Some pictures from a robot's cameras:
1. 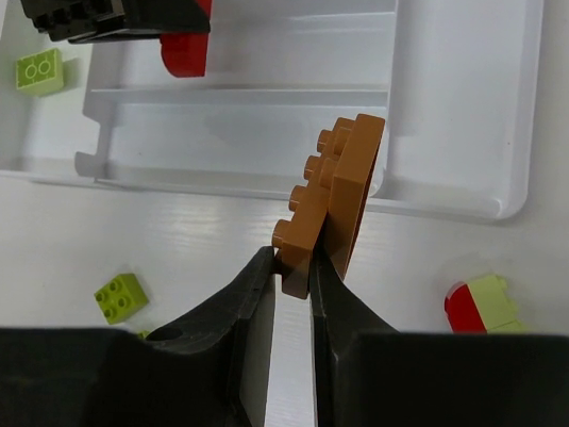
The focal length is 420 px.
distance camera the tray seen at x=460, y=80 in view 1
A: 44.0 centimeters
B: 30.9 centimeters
B
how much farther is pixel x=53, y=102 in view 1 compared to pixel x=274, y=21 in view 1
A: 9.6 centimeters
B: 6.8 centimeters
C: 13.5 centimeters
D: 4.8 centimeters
B
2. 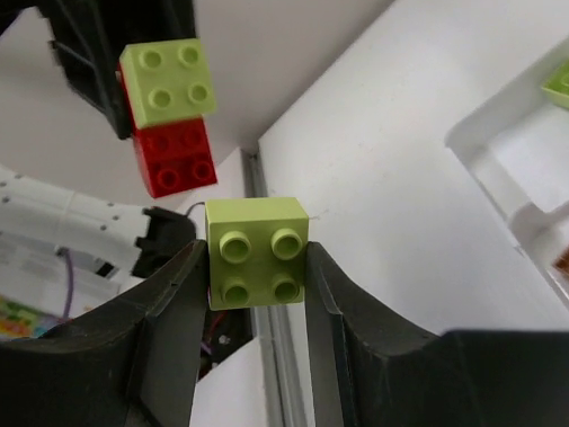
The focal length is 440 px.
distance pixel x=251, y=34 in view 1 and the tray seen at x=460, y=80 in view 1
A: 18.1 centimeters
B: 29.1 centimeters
A
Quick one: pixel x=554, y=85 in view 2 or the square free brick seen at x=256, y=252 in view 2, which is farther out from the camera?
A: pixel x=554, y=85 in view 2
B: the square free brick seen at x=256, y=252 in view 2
A
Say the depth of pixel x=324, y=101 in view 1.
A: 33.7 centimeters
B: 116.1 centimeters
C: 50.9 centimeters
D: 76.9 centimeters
A
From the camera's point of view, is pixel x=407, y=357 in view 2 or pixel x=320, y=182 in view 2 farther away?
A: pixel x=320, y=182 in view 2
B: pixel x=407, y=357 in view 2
A
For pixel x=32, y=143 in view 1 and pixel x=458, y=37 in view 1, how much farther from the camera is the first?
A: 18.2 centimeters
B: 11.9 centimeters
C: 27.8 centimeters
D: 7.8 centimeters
B
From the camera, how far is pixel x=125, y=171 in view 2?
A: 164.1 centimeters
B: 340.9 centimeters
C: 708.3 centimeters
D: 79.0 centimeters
D
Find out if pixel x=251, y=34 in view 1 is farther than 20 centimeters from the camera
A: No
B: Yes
B
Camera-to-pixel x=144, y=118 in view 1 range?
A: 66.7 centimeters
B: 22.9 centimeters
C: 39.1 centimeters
C
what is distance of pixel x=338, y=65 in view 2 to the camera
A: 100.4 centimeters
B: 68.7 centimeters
B
